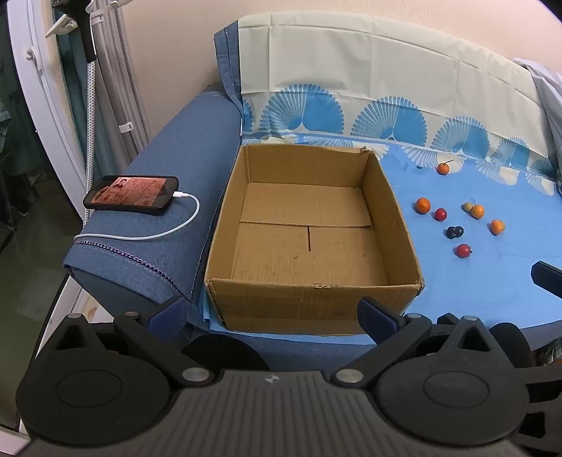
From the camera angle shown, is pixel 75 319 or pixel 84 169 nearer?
pixel 75 319

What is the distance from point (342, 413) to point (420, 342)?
4.8 cm

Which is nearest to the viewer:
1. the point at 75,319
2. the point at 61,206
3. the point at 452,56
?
the point at 75,319

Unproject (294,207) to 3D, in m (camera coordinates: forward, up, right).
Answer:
(0.544, 0.044, 0.028)

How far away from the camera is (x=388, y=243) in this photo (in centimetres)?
42.4

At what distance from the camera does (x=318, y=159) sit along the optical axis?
548 mm

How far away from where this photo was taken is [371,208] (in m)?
0.52

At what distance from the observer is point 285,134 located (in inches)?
30.93

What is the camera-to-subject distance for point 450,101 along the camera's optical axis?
67.3 centimetres

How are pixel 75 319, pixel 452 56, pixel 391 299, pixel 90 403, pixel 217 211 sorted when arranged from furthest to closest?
pixel 452 56
pixel 217 211
pixel 391 299
pixel 75 319
pixel 90 403

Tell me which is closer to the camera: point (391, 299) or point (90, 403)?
point (90, 403)

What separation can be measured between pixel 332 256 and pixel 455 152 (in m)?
0.71

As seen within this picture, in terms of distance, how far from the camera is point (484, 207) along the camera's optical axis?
584 millimetres

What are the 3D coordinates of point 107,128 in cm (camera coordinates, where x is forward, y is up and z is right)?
(70.4, 34.6, -58.9)

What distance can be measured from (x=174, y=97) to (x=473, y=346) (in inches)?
44.97

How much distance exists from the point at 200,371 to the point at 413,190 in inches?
27.32

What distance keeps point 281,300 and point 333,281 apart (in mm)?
132

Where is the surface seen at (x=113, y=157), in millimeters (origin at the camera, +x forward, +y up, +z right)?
(772, 259, -596)

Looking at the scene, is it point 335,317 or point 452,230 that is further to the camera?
point 452,230

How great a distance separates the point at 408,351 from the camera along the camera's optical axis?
0.228 feet

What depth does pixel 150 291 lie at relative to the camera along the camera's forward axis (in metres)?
0.29

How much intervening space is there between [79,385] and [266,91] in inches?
31.44

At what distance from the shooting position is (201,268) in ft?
1.33
